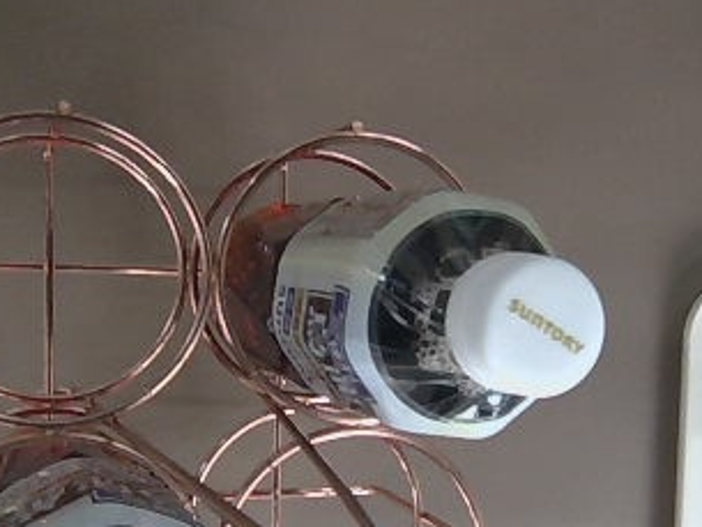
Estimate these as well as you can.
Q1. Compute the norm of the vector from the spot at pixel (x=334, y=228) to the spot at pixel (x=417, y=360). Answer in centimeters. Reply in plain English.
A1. Straight line: 6.0 centimeters.

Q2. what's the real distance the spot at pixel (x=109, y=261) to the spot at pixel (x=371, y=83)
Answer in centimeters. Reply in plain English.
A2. Roughly 14.7 centimeters.

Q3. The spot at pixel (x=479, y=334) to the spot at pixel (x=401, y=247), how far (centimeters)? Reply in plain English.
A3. I get 4.1 centimeters.

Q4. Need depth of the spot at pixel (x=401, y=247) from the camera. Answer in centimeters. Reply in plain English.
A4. It's about 26.9 centimeters away.

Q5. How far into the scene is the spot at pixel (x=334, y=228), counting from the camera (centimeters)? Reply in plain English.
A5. Estimated at 30.4 centimeters.

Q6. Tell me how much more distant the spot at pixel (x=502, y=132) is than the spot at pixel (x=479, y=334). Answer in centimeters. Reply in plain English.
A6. Close to 28.6 centimeters.

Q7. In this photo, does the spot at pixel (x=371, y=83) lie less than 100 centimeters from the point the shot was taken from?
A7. Yes.

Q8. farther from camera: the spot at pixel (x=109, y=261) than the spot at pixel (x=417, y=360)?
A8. Yes.

